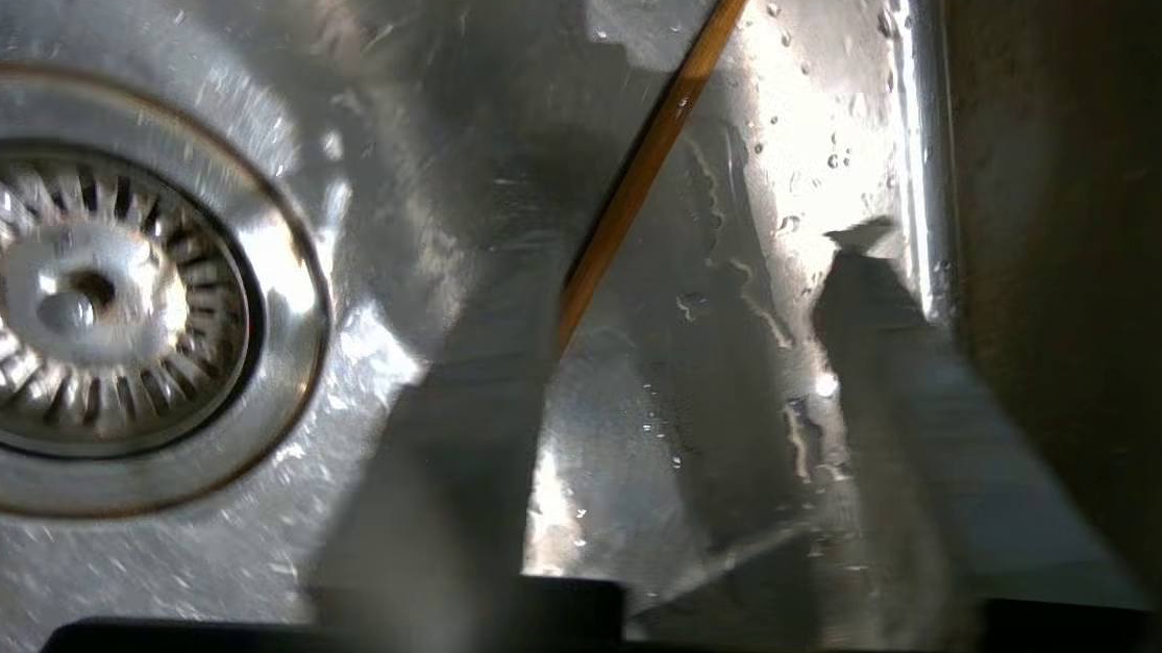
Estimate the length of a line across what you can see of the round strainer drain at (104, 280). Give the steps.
Actual size ≈ 8.2 cm
Edges: (104, 157), (104, 455)
Apparent size = 455 - 157 = 298 px
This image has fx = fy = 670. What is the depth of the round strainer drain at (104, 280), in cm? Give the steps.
Distance from the camera = focal length * actual size / apparent size = 670 * 8.2 / 298 = 18.4 cm
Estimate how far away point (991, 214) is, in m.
0.20
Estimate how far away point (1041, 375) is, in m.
0.20
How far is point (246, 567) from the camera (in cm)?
20.0
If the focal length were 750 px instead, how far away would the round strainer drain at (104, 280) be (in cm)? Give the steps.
Distance from the camera = focal length * actual size / apparent size = 750 * 8.2 / 298 = 20.6 cm
